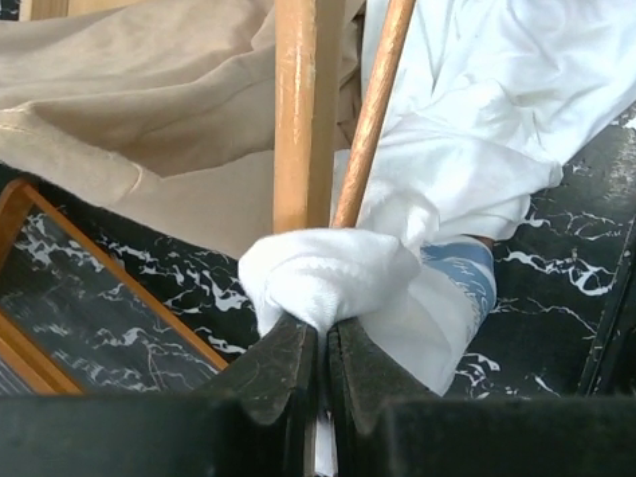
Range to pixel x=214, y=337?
Its depth is about 0.581 m.
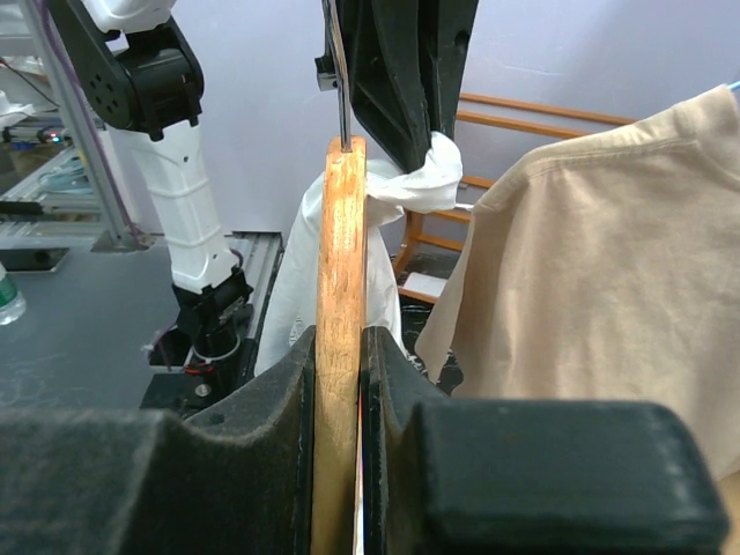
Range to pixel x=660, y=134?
Its depth is about 0.275 m.
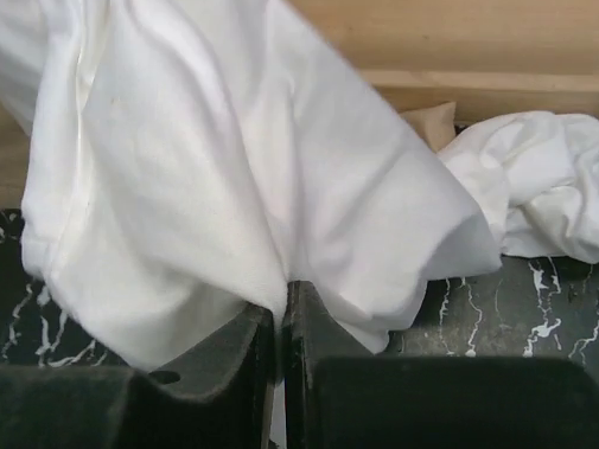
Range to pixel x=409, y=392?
Its depth is about 0.033 m.
